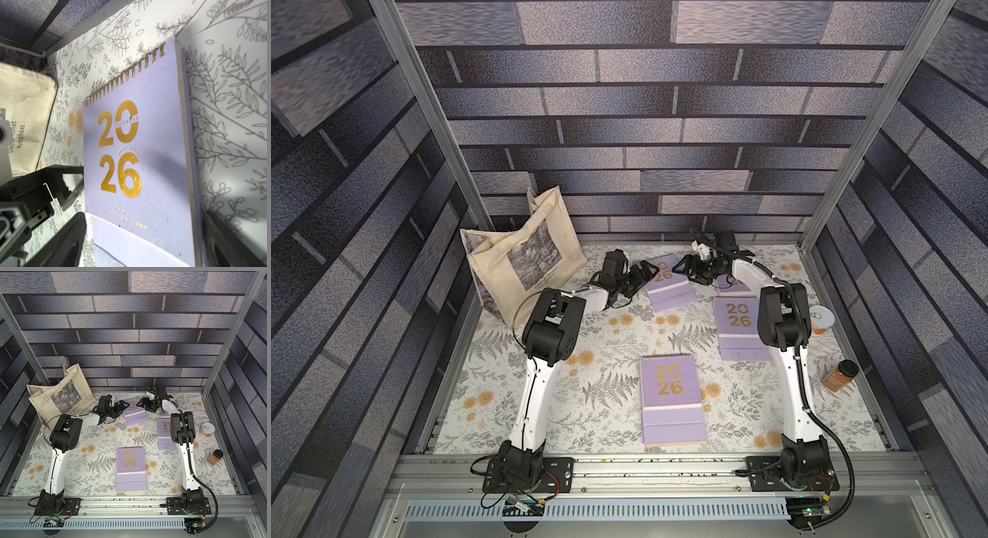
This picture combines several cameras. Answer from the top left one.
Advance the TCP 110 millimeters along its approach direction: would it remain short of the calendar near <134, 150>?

No

